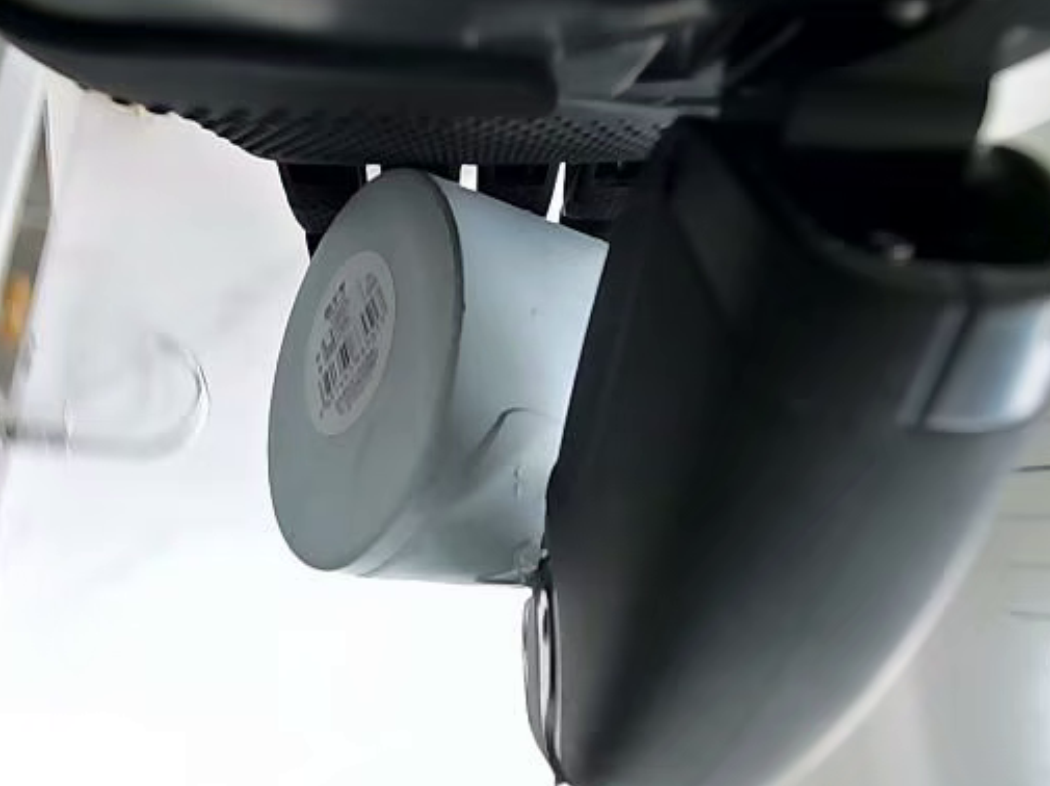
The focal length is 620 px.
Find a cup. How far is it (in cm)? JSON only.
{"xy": [433, 385], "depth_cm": 8.8}
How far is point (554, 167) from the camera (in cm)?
12.0
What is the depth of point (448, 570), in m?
0.10
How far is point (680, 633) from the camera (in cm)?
5.9
